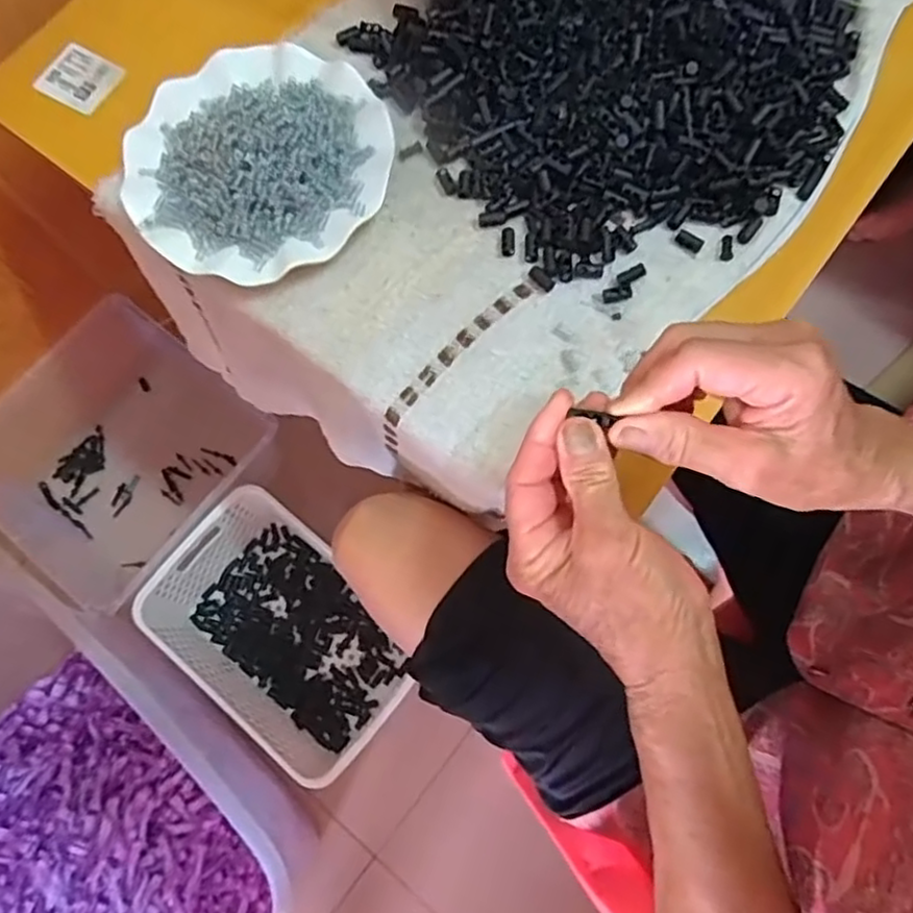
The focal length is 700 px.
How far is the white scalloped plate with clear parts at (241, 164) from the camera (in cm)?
47.2
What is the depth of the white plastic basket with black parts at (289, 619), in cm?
84.6
